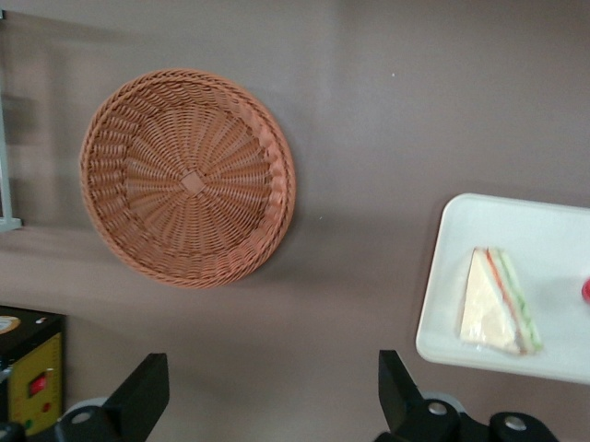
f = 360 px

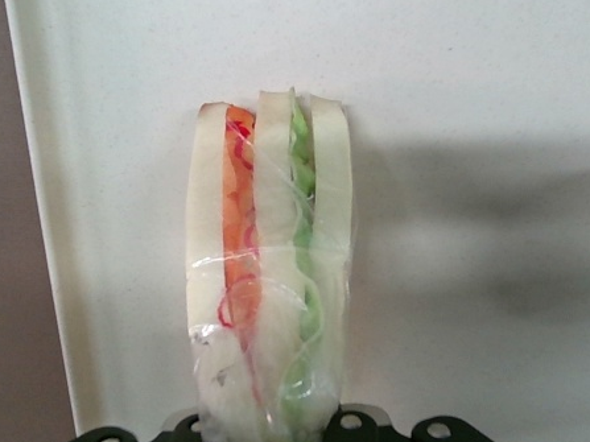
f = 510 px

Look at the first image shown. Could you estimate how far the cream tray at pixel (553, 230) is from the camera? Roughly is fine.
515 mm
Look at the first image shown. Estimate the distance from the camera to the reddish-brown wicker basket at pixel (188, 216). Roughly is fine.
534 mm
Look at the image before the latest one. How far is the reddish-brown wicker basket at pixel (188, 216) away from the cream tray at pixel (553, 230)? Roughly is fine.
535 mm
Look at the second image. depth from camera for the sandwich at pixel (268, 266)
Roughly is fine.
134 mm
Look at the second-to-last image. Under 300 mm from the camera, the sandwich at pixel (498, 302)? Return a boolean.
false
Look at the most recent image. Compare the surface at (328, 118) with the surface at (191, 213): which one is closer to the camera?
the surface at (191, 213)
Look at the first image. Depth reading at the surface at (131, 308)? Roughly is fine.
584 mm
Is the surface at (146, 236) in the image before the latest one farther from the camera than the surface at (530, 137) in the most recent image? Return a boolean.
true
